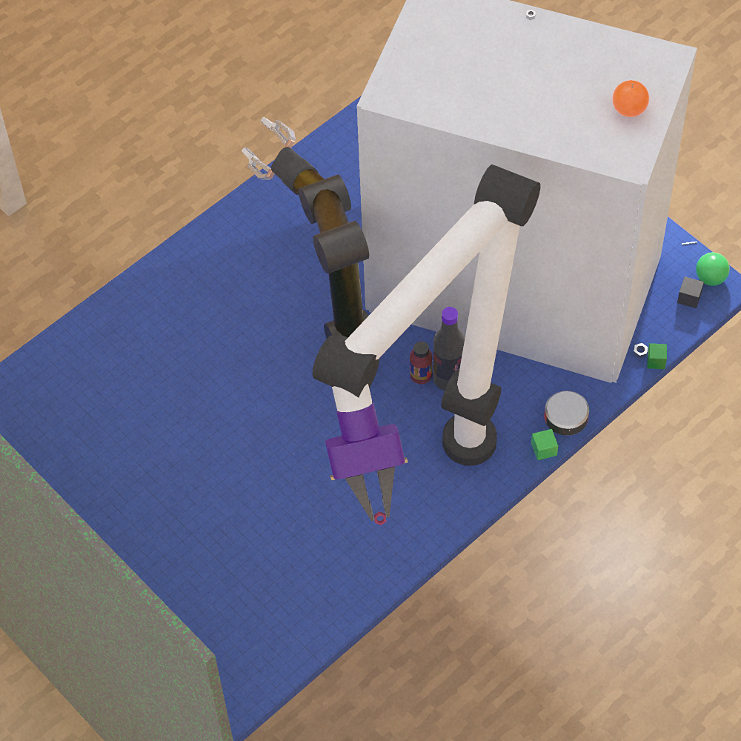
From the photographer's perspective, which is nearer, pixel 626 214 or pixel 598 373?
pixel 626 214

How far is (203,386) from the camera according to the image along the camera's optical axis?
3984mm

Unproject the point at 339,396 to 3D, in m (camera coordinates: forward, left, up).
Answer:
(3.391, 0.053, -0.044)

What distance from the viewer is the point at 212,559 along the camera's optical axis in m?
3.78

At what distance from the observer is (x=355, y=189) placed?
422.9cm

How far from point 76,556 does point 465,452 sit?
2.587ft

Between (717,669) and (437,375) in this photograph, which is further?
(717,669)

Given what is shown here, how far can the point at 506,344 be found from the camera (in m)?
3.98

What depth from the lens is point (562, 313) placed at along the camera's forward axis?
382.5 centimetres

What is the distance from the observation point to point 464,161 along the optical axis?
354.3 cm

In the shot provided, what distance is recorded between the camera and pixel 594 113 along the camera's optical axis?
3.51 metres

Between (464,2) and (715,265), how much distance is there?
2.587ft

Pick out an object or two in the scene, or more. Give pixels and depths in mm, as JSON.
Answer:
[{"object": "nut", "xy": [642, 347], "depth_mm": 4001}, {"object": "cube", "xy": [545, 444], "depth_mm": 3853}]

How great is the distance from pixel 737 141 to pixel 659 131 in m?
2.03

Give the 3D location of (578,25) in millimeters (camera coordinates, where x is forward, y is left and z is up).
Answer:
(3611, -370, 614)

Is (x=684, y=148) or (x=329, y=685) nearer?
(x=329, y=685)

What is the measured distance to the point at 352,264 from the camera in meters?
3.70

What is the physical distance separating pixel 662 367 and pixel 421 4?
874mm
